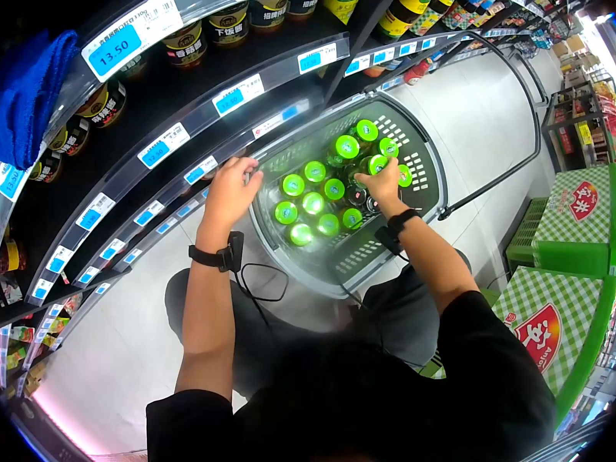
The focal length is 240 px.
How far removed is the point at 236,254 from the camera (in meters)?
0.401

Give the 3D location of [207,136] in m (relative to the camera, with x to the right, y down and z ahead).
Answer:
(-0.175, -0.162, 0.359)

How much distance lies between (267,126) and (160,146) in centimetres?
28.6

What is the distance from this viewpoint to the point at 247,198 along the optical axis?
1.204 ft

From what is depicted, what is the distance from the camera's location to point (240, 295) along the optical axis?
447 mm

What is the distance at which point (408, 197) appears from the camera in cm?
69.0

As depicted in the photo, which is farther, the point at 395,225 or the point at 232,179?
the point at 395,225

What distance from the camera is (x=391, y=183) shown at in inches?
19.29

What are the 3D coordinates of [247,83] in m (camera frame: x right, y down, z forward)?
(-0.090, -0.214, 0.287)

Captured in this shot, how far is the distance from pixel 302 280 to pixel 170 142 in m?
0.357

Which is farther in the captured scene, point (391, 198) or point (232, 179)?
point (391, 198)

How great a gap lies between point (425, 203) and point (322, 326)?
59.8 centimetres

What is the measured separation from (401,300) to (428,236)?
0.269 meters

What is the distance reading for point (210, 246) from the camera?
0.337 m

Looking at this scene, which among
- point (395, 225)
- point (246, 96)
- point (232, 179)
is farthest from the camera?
point (395, 225)

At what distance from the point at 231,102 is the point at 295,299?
716mm

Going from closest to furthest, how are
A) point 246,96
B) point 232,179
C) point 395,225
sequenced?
point 246,96 < point 232,179 < point 395,225

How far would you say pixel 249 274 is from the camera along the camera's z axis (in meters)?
0.877

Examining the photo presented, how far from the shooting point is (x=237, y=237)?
0.397 meters

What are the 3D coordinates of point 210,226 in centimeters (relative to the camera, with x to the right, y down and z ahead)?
(-14.8, -0.5, 33.9)

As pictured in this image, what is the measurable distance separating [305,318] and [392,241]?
1.754 feet

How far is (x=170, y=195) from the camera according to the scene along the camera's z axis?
0.473 meters

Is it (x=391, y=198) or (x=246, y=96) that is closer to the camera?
(x=246, y=96)
